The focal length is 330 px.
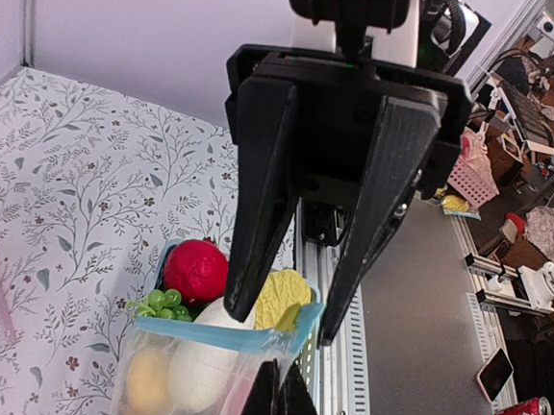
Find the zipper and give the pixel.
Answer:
(218, 337)

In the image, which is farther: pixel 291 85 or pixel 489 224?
pixel 489 224

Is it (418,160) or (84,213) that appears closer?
(418,160)

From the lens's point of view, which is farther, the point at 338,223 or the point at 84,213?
the point at 338,223

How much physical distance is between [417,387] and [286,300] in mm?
321

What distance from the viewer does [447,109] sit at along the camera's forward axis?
117mm

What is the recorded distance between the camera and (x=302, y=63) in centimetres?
11.8

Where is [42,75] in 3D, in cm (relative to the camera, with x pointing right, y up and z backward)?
(-54.0, 30.5, -58.2)

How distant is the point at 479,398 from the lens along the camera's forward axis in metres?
0.50

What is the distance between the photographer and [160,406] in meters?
0.24

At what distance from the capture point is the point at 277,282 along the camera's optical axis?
379 millimetres

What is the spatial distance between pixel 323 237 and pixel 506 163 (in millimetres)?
3529

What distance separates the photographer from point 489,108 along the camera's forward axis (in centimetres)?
67.8

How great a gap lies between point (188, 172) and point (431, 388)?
59.1 centimetres

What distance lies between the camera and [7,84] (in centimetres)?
52.2

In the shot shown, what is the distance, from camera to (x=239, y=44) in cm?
61.9

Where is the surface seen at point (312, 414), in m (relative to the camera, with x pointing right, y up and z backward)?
(0.008, -0.047, -0.064)

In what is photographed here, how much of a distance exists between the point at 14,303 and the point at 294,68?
1.422 feet
